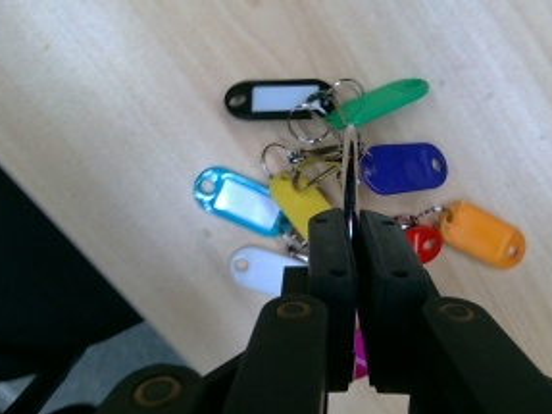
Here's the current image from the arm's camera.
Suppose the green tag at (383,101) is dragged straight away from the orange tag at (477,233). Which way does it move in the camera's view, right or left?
left
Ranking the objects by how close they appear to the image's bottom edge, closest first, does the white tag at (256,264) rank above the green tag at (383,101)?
yes
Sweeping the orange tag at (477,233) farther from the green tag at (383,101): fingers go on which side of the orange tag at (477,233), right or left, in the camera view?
left
